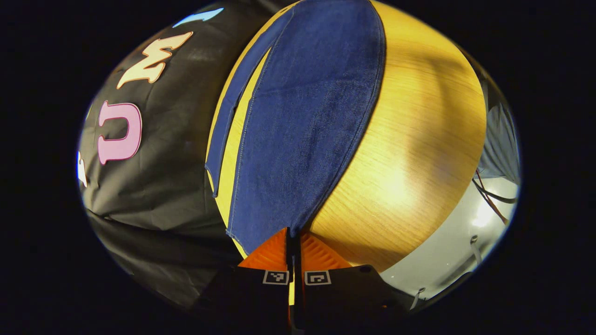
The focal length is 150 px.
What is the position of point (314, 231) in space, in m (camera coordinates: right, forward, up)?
(0.016, 0.133, -0.068)

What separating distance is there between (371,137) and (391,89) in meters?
0.048

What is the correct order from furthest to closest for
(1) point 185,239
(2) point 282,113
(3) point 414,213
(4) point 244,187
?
1. (1) point 185,239
2. (4) point 244,187
3. (2) point 282,113
4. (3) point 414,213

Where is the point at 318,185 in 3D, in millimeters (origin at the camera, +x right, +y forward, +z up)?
(18, 129, -15)

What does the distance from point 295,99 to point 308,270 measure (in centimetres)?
18.3

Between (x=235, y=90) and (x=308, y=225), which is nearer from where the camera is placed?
(x=308, y=225)

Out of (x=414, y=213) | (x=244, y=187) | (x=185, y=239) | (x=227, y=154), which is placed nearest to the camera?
(x=414, y=213)

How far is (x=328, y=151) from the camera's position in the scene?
12.2 centimetres

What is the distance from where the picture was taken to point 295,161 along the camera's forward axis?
0.495 feet

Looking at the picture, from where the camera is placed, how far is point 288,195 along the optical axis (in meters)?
0.158

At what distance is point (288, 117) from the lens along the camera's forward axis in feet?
0.531

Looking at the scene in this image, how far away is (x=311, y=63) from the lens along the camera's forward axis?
134mm

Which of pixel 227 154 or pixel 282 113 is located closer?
pixel 282 113

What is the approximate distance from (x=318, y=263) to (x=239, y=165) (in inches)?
9.18

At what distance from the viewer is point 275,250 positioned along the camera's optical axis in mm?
98

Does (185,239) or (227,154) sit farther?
(185,239)

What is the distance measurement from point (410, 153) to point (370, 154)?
29 millimetres

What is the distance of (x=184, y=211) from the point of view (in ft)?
2.141

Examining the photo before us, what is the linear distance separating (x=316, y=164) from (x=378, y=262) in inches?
4.36

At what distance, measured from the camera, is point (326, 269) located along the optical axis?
72 mm

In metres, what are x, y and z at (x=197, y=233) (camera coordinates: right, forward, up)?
(-0.537, 0.594, -0.387)

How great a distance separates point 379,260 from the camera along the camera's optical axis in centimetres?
8.2

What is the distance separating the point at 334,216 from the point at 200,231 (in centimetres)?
82.7
